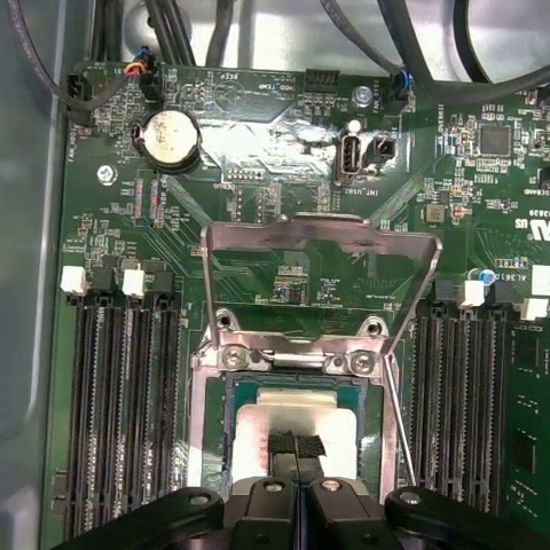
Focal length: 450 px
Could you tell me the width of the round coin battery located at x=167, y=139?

2.5 cm.

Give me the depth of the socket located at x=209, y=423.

16.6 cm.

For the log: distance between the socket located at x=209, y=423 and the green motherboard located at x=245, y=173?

9.4 cm.

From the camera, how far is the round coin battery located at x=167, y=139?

16.6 cm.

